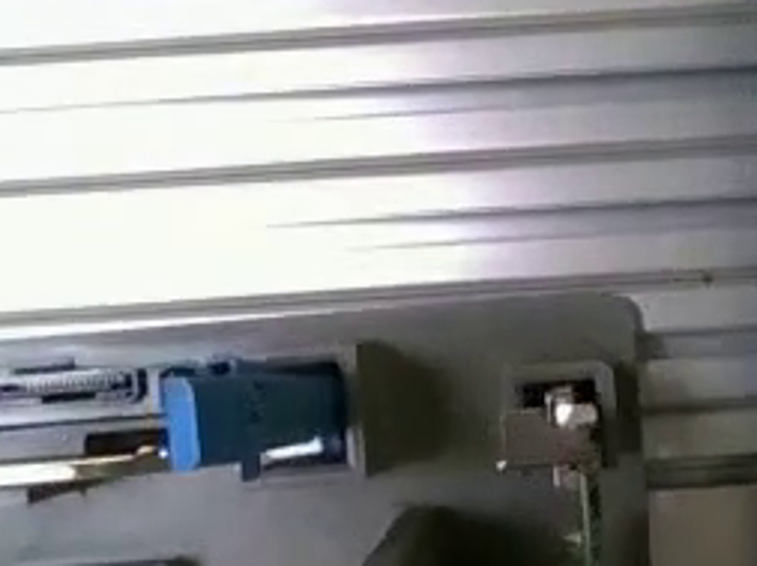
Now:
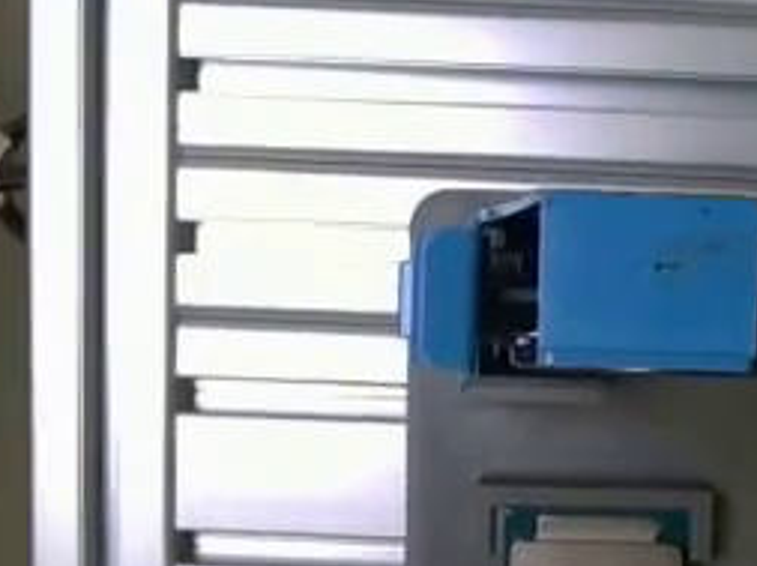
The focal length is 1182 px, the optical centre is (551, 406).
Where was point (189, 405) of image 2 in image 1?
out of view
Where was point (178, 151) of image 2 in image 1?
out of view
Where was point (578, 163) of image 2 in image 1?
[58, 309]
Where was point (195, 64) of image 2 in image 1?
out of view
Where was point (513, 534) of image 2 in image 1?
out of view
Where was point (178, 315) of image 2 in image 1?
out of view
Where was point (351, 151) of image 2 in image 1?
out of view
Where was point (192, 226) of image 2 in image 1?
out of view
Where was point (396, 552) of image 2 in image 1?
out of view
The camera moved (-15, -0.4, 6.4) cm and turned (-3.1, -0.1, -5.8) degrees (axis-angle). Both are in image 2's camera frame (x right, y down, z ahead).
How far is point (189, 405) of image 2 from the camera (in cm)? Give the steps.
Same point in image 1: out of view, so can't triangulate
Depth ≈ 29.6 cm
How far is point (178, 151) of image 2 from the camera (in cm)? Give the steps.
Same point in image 1: out of view, so can't triangulate
Depth ≈ 28.8 cm
